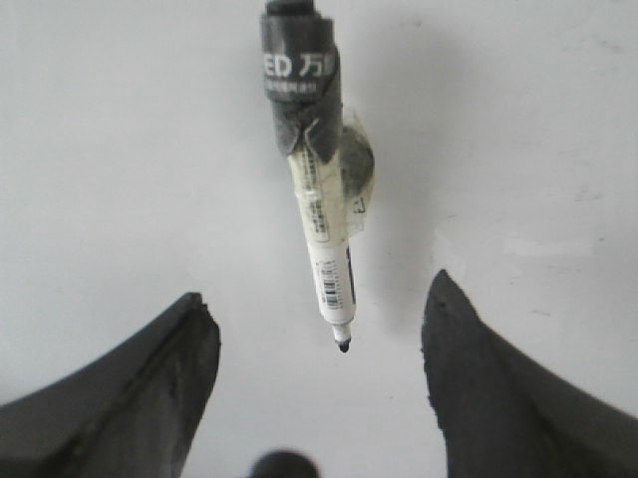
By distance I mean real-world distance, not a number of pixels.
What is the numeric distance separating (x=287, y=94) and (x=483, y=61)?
0.068 m

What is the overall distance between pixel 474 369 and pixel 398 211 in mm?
101

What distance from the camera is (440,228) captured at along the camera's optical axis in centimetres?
19.2

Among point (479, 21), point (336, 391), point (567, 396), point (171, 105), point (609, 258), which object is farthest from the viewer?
point (336, 391)

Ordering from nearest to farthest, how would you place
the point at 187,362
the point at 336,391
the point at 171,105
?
the point at 187,362, the point at 171,105, the point at 336,391

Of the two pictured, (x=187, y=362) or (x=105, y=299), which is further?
(x=105, y=299)

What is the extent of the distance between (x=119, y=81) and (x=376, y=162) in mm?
94

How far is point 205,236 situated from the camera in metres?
0.201

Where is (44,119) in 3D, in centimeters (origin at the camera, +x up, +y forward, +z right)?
(3.5, 17.8, -9.9)

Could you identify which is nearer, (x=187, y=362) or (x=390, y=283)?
(x=187, y=362)

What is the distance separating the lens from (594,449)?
61 millimetres

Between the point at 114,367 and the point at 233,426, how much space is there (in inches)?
7.76

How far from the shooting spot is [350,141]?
6.40 inches

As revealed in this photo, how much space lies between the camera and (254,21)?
155 mm

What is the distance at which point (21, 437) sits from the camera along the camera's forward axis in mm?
69

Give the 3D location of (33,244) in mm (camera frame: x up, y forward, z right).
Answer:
(-12, 210, -122)

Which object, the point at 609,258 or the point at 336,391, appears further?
the point at 336,391

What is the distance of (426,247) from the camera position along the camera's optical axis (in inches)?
7.75

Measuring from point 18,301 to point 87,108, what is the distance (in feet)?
0.360

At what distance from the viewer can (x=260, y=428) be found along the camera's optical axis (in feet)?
0.869

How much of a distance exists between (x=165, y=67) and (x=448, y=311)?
0.397 feet

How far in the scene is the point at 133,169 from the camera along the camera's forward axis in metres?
0.187

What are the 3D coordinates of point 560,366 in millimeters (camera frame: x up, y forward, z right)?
(-68, 224, 109)
